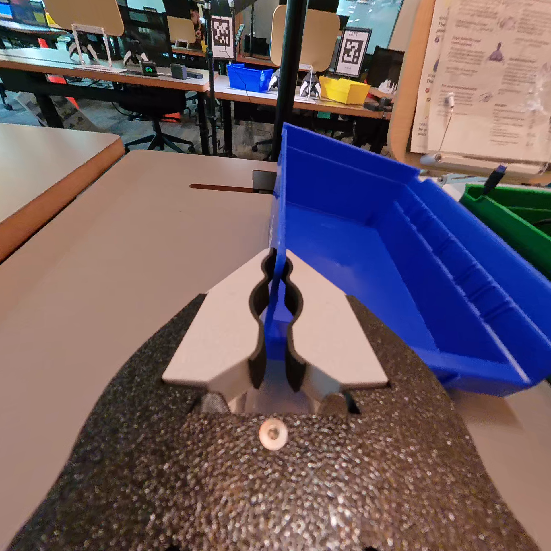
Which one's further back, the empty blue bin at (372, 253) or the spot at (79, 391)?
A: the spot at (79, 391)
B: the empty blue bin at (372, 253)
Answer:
B: the empty blue bin at (372, 253)
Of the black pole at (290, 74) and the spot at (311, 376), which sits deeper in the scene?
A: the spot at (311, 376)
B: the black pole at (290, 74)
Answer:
B: the black pole at (290, 74)
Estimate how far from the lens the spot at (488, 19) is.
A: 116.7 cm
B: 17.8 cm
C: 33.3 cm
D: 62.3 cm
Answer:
C: 33.3 cm
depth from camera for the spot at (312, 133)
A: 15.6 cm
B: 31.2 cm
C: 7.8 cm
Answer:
B: 31.2 cm
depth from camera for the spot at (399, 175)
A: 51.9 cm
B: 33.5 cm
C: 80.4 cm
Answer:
B: 33.5 cm
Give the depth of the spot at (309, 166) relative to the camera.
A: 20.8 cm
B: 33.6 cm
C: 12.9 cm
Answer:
B: 33.6 cm
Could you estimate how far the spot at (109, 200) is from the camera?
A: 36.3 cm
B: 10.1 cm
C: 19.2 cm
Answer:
A: 36.3 cm
